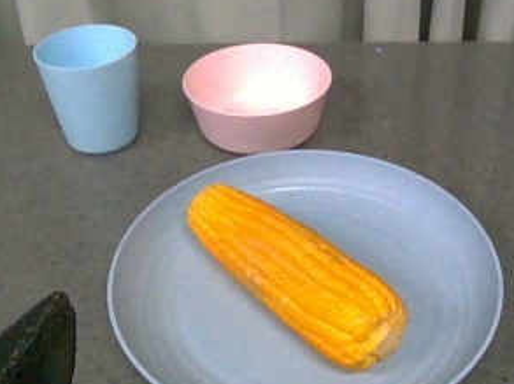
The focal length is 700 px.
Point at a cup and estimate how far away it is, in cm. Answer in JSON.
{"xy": [88, 86], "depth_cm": 50.4}
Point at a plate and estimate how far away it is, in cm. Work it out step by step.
Location: (181, 320)
Endpoints: (106, 294), (504, 294)
Size in the image = 504 − 106 = 398 px
True size ≈ 21.6 cm
Distance from the camera = focal length × true size / size in the image = 700 × 21.6 / 398 = 38.0 cm
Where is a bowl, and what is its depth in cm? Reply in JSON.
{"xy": [257, 95], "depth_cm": 60.6}
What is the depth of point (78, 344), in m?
0.39
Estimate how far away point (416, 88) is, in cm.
63.2
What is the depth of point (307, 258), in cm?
37.3
